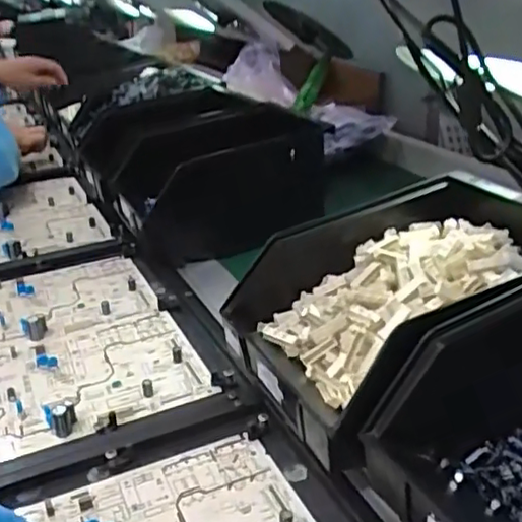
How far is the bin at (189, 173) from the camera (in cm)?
81.3
